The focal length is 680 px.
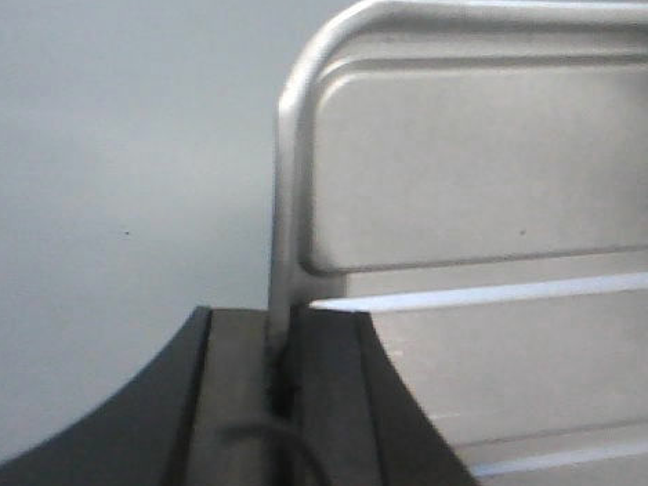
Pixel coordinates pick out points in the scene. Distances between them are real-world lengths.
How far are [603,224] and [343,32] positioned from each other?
0.288ft

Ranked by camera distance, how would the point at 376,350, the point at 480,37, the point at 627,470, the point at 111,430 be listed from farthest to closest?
1. the point at 627,470
2. the point at 480,37
3. the point at 376,350
4. the point at 111,430

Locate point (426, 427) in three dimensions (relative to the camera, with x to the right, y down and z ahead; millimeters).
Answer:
(13, 24, 91)

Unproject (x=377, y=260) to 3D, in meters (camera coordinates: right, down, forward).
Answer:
(0.012, 0.004, 0.153)

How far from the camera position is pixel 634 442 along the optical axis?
190 mm

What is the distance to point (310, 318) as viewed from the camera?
0.11 m

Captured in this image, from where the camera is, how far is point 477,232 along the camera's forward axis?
0.538 ft

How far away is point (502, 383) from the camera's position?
0.603 feet

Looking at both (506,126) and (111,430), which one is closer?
(111,430)

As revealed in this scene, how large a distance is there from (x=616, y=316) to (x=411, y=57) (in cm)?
9.1

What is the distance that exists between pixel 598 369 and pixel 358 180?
89mm

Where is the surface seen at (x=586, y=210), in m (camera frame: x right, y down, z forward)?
(0.063, -0.008, 0.171)

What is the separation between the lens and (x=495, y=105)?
15.6 centimetres

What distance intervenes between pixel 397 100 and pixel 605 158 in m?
0.06

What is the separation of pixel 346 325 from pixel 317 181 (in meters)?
0.04

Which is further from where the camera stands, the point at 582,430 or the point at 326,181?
the point at 582,430

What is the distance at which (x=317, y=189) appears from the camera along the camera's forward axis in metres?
0.14

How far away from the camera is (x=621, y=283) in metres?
0.18

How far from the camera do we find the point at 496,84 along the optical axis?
0.507 ft

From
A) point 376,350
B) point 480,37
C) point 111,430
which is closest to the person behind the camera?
point 111,430

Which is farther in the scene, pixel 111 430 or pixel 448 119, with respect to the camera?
pixel 448 119

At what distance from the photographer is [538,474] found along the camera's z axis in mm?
187

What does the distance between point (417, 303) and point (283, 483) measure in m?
0.09
